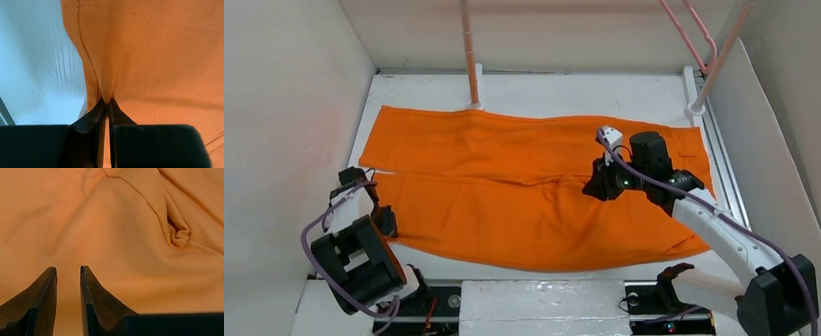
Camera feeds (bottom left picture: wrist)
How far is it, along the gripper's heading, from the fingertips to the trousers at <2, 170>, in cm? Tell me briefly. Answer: I'd say 19.7 cm.
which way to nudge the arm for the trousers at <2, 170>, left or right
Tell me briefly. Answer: Going by the photo, left.
